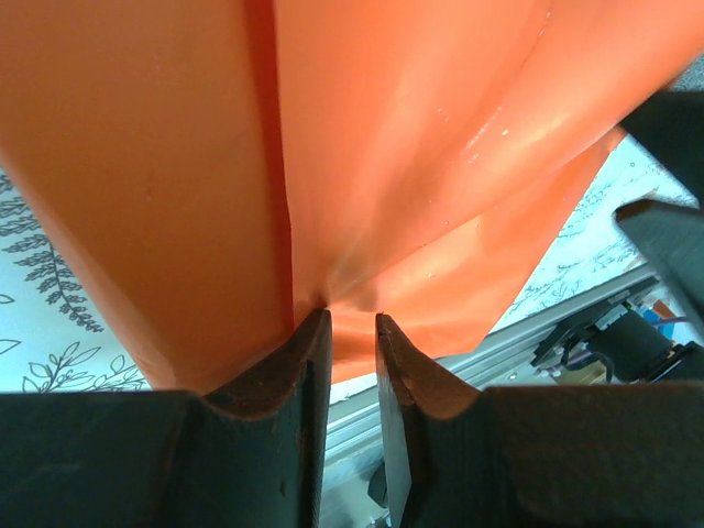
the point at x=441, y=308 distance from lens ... 0.192m
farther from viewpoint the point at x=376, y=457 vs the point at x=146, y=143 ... the point at x=376, y=457
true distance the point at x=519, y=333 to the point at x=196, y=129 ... 0.322m
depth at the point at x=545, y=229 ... 0.192m
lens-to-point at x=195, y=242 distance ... 0.095m
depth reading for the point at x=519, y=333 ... 0.343m
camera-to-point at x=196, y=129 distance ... 0.078m
